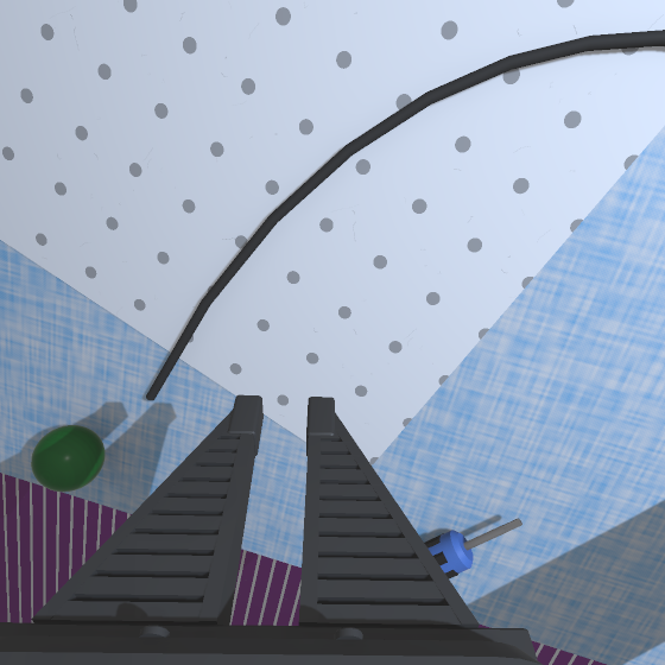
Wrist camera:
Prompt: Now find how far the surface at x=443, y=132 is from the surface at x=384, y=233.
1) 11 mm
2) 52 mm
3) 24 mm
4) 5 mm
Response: 2

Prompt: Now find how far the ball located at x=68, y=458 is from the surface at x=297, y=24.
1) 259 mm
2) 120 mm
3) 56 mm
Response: 1

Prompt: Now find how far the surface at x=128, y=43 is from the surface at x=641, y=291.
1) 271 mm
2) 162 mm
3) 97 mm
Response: 1

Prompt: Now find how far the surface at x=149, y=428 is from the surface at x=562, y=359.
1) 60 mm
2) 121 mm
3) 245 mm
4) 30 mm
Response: 3

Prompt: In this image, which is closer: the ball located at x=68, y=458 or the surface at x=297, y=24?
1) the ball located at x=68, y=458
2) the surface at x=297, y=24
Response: 2

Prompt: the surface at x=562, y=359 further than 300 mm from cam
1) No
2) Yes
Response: 1

